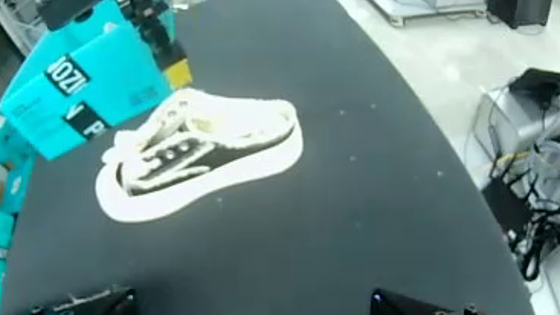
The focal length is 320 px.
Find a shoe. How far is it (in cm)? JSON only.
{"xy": [203, 142], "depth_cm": 31.0}
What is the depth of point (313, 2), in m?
0.59
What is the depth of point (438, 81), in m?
1.32
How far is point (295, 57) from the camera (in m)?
0.49
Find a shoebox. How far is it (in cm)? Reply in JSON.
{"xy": [92, 75], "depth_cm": 43.5}
